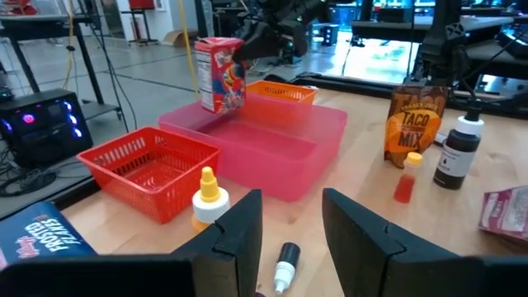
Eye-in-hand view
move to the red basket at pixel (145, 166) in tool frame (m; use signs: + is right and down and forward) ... (-0.196, 0.106, 0.278)
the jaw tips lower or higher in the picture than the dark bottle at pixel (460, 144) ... lower
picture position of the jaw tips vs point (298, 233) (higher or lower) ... higher
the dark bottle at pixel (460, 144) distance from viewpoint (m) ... 0.329
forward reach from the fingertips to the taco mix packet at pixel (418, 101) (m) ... 0.278
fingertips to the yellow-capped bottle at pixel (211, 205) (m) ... 0.098
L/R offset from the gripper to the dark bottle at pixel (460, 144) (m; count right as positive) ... 0.231
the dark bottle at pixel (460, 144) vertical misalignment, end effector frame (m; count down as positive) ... 0.049
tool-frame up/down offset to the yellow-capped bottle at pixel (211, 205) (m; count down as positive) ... 0.046
